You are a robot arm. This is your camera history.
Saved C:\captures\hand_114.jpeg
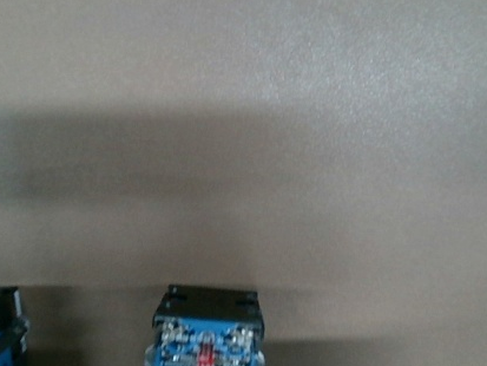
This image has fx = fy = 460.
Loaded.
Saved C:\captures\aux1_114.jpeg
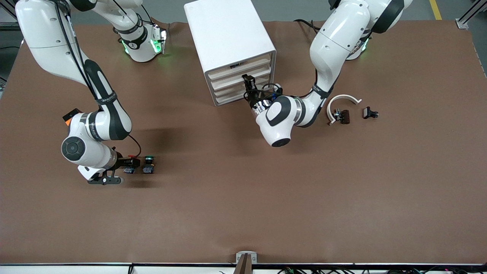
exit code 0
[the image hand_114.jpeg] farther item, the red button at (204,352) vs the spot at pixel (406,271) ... the spot at pixel (406,271)
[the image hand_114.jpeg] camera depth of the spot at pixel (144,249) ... 16.0 centimeters
